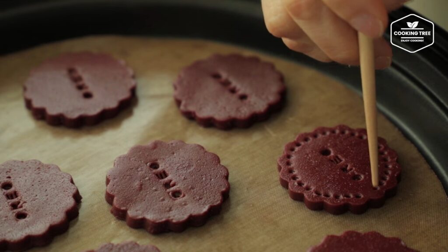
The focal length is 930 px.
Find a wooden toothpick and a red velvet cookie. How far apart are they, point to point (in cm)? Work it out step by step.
Wooden toothpick: at (370, 99), depth ~ 35.2 cm
Red velvet cookie: at (337, 171), depth ~ 38.5 cm
Gap across the image ~ 3.0 cm
Depth gap = 38.5 - 35.2 = 3.3 cm
Total distance = sqrt(gap across the image**2 + depth gap**2) = sqrt(3.0**2 + 3.3**2) = 4.5 cm
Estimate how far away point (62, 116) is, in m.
0.427
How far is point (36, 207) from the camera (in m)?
0.374
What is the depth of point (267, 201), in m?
0.382
